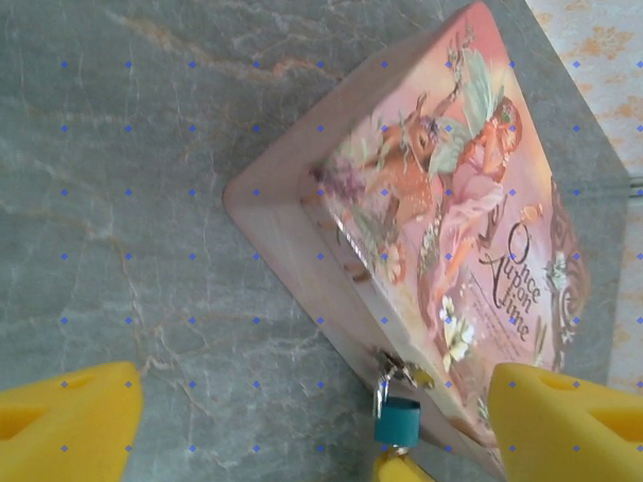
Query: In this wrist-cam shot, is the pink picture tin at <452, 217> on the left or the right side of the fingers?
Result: Going by the photo, right.
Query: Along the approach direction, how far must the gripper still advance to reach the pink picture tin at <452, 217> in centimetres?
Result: It's 12.8 cm.
